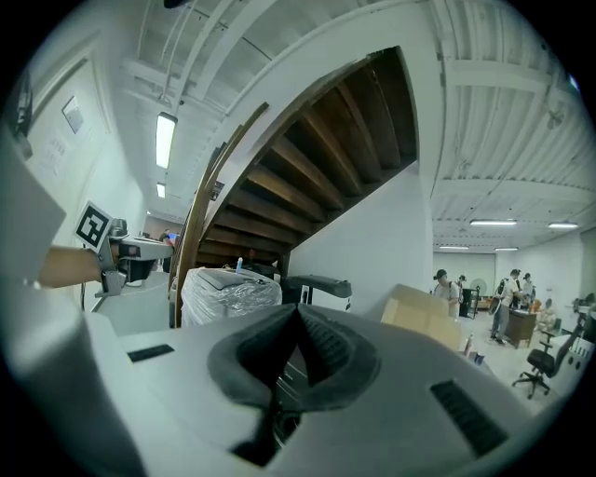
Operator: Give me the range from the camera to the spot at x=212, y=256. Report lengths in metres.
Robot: Roughly 1.700 m.
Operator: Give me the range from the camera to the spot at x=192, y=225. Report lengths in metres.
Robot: Roughly 1.228 m.
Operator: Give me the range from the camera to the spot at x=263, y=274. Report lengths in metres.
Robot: Roughly 1.580 m.
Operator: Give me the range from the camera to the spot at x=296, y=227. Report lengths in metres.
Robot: Roughly 1.653 m.
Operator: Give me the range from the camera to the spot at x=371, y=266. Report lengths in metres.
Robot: Roughly 1.409 m.
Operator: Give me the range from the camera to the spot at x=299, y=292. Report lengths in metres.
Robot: Roughly 1.261 m.
